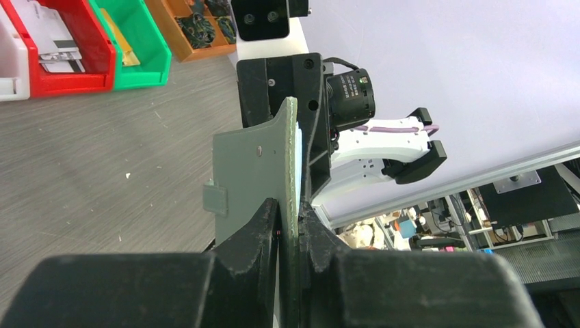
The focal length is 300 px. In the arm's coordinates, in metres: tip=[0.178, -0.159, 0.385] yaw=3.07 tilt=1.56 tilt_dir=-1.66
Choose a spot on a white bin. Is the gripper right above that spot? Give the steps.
White bin: at (15, 76)
Going straight down, the gripper lands at: (20, 309)
Error right in the picture: about -0.137 m
Error up in the picture: about 0.234 m
Picture right, in the arm's axes = (cos(yaw), sin(yaw)) = (cos(3.07), sin(3.07)) = (-0.997, 0.072)
Picture up, in the arm's axes = (-sin(yaw), cos(yaw)) = (-0.072, -0.997)
Move = error right * picture right + error up * picture up = -0.137 * (-0.997, 0.072) + 0.234 * (-0.072, -0.997) = (0.120, -0.243) m
Target = tip + move = (0.178, -0.159) + (0.120, -0.243) = (0.298, -0.402) m
Distance to move = sqrt(0.120^2 + (-0.243)^2) = 0.271 m
Lined up (within 0.02 m)? 0.271 >= 0.02, so no
